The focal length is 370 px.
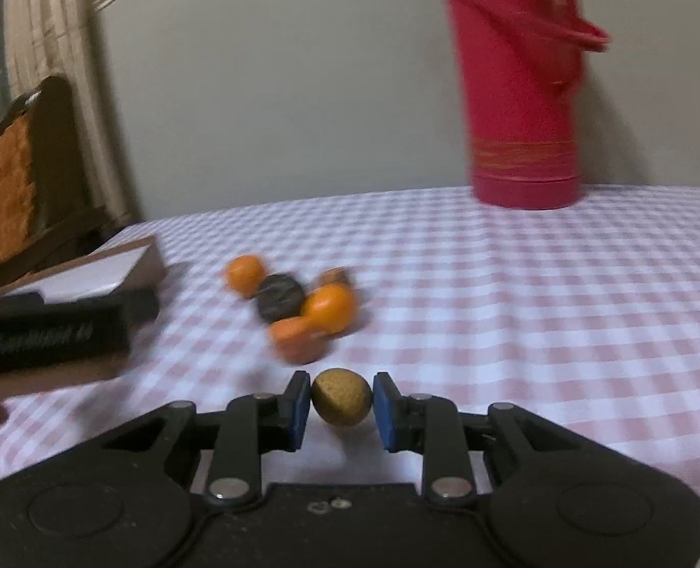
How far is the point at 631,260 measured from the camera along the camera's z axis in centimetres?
25.8

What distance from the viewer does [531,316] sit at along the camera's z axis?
222 millimetres

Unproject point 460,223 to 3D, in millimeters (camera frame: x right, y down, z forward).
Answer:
(118, -65, 391)

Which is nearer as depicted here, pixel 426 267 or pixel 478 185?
pixel 426 267

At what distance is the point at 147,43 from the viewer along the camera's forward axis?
55.8cm

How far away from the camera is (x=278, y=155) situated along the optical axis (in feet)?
1.993

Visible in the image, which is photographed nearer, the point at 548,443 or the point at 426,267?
the point at 548,443

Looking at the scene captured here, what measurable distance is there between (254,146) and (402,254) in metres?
0.404

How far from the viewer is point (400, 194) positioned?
0.532 metres

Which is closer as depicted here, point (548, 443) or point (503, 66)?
point (548, 443)

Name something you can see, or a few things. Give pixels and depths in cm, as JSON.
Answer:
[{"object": "small yellow-brown fruit", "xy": [342, 397], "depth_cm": 12.9}, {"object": "reddish-orange fruit", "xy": [296, 340], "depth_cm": 21.2}, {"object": "dark wrinkled fruit", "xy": [278, 297], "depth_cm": 25.6}]

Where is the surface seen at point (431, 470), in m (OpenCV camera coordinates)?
(0.015, 0.034, 0.062)

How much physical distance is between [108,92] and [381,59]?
0.606 m

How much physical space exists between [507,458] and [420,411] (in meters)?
0.032

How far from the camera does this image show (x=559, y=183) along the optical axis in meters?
0.379

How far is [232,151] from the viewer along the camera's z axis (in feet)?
2.058

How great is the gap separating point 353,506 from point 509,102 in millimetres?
422

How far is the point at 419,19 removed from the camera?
0.445m
